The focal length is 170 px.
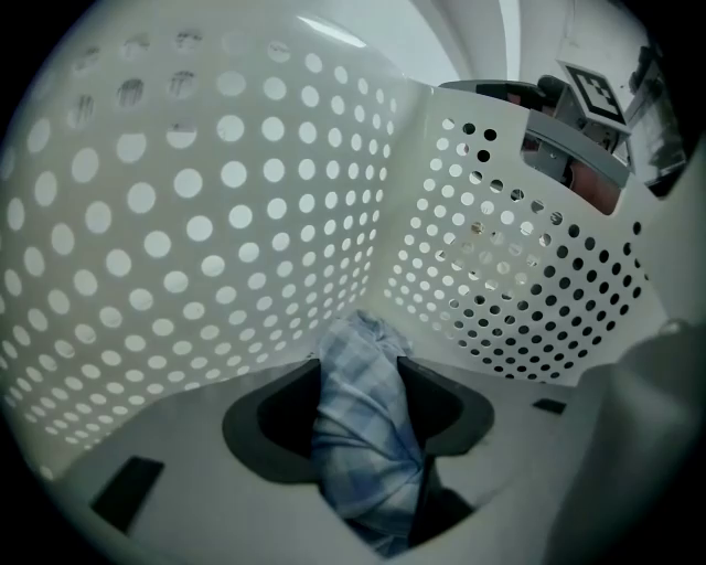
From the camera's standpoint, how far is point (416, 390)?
0.232 feet

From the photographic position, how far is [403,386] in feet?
0.267

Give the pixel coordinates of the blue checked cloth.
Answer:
(359, 441)

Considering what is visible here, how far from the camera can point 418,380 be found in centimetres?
6.9

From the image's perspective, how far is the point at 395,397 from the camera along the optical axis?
77 mm
